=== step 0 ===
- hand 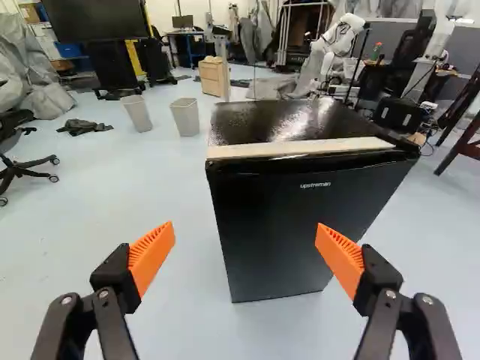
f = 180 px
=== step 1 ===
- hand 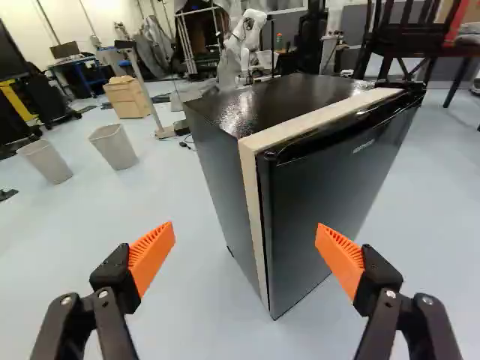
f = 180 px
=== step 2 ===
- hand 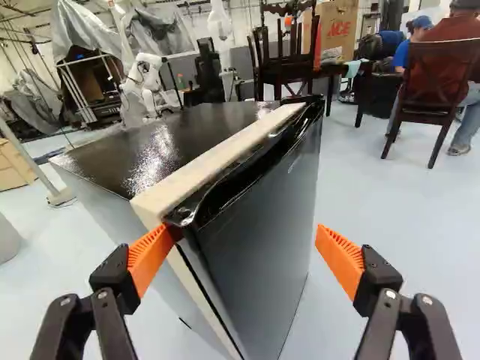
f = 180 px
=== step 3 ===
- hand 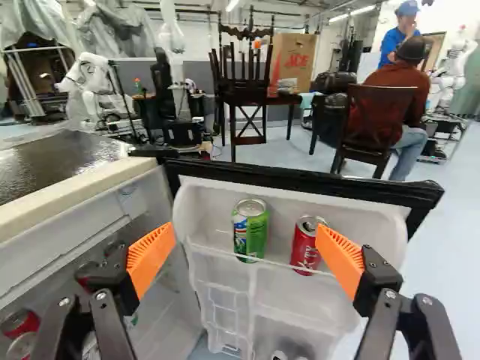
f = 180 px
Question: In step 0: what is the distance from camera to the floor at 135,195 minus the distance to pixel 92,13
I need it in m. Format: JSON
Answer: {"estimate_m": -1.16}

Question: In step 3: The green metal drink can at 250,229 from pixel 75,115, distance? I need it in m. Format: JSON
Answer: {"estimate_m": 3.33}

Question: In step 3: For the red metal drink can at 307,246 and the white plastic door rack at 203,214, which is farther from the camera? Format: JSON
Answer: {"estimate": "white plastic door rack"}

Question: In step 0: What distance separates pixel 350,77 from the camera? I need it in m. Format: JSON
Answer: {"estimate_m": 2.11}

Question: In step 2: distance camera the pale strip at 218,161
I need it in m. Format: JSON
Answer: {"estimate_m": 0.23}

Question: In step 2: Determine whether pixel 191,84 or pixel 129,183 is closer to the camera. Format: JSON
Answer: {"estimate": "pixel 129,183"}

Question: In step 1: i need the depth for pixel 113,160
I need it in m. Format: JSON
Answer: {"estimate_m": 1.77}

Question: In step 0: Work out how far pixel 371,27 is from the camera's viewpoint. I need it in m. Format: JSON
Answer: {"estimate_m": 2.39}

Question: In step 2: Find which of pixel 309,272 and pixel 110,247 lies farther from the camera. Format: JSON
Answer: {"estimate": "pixel 110,247"}

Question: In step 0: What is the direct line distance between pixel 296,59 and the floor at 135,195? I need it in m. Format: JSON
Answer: {"estimate_m": 5.05}

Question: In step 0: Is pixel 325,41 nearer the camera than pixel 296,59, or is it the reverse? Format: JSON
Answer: {"estimate": "pixel 325,41"}

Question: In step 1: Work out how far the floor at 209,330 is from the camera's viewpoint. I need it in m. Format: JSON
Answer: {"estimate_m": 0.75}

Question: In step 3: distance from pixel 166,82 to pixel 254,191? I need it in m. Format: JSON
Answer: {"estimate_m": 2.40}

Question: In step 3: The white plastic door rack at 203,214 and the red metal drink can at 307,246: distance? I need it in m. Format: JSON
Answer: {"estimate_m": 0.22}

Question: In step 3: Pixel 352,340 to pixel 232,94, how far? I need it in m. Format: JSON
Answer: {"estimate_m": 2.06}

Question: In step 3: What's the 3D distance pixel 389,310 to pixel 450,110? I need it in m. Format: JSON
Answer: {"estimate_m": 3.22}

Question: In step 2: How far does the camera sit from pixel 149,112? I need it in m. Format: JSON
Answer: {"estimate_m": 2.16}

